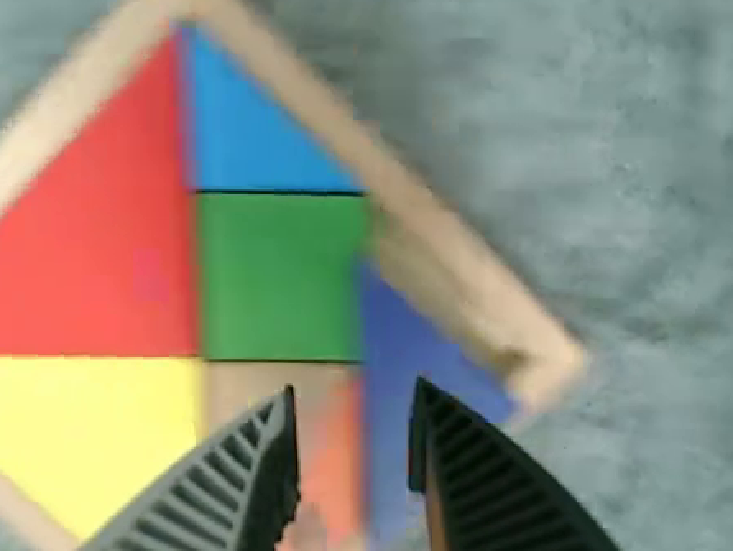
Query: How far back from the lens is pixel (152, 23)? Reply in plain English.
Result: From the look of it, pixel (152, 23) is 0.145m from the camera.
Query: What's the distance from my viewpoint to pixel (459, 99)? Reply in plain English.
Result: From the lens, pixel (459, 99) is about 0.153m away.
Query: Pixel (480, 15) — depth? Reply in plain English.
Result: The range from the camera to pixel (480, 15) is 0.150m.
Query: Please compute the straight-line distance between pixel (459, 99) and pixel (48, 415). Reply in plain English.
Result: The real-world distance between pixel (459, 99) and pixel (48, 415) is approximately 0.112m.
